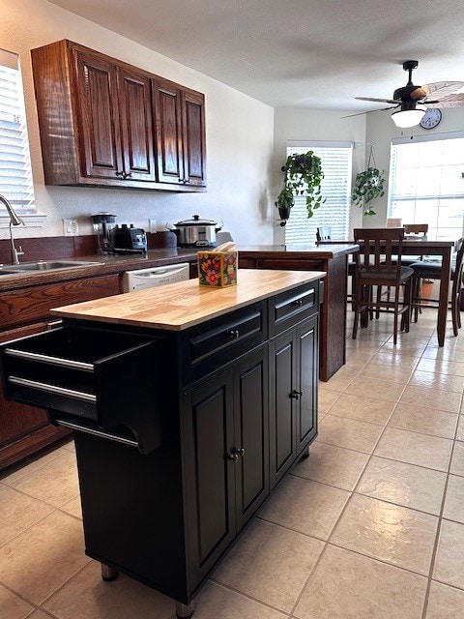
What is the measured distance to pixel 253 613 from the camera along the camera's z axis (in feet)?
4.18

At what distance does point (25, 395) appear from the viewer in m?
1.16

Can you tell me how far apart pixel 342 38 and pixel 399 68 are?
1.00m

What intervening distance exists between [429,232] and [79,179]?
15.6 feet

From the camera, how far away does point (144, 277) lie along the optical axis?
257 cm

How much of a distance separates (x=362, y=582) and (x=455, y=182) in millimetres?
5351

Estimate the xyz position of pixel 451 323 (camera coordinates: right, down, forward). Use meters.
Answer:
(2.39, 0.15, 4.59)

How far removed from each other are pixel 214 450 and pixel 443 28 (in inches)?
139

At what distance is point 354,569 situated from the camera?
4.71 feet

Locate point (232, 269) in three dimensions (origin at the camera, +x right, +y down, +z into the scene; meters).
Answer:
(0.00, -0.16, 1.70)

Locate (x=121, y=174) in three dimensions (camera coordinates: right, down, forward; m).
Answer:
(-0.75, -0.91, 2.85)

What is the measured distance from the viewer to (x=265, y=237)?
5.43 m

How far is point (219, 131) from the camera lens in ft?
14.4

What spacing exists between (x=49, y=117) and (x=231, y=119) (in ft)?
7.90

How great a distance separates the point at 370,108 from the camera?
5.43 meters

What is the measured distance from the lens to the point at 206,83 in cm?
411

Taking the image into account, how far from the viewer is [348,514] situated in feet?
5.61

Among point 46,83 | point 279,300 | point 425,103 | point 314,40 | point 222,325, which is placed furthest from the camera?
point 425,103

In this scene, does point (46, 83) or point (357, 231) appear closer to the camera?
point (46, 83)

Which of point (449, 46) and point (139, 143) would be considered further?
point (449, 46)

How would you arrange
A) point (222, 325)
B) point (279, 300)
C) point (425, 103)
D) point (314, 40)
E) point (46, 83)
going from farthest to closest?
point (425, 103) → point (314, 40) → point (46, 83) → point (279, 300) → point (222, 325)

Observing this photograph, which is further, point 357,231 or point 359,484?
point 357,231

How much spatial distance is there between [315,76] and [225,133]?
41.1 inches
